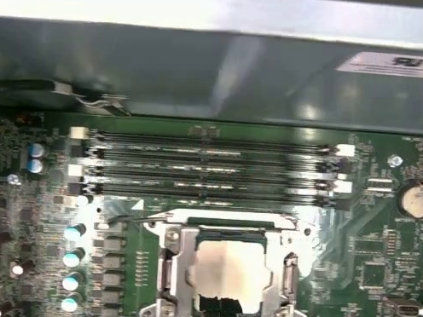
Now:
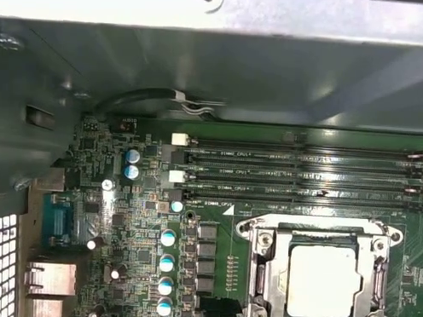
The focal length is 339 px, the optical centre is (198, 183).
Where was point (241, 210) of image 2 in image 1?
[150, 204]
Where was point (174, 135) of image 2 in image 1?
[72, 128]
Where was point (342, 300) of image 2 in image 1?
[251, 295]
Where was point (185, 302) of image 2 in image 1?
[95, 297]
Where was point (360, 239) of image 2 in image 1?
[268, 233]
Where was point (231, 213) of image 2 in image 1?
[140, 208]
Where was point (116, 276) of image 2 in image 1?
[20, 271]
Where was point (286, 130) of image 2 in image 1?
[193, 124]
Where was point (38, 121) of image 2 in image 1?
out of view
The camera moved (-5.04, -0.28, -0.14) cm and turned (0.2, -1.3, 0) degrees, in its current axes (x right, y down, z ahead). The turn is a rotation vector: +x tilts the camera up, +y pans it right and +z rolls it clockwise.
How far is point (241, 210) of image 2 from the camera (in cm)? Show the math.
In image 1: (150, 204)
Lens distortion: small
With the camera's turn undone = (150, 204) rotated by (-0.2, 1.3, 0) degrees = (158, 205)
Disparity in x = 158 - 241 = -83 px
Pixels from centre = 158 - 198 = -40 px
Depth = (focal length · move right - pixels from centre · move ahead) / disparity = (339 · (-5.04) - (-40) · (-0.14)) / (-83) = (-1708.56 - 5.6) / (-83) = -1714.16 / (-83) = 20.7 cm
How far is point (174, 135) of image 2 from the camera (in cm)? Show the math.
In image 1: (72, 128)
Lens distortion: small
With the camera's turn undone = (72, 128) rotated by (-0.2, 1.3, 0) degrees = (81, 130)
Disparity in x = 81 - 174 = -93 px
Pixels from centre = 81 - 198 = -117 px
Depth = (focal length · move right - pixels from centre · move ahead) / disparity = (339 · (-5.04) - (-117) · (-0.14)) / (-93) = (-1708.56 - 16.38) / (-93) = -1724.94 / (-93) = 18.5 cm
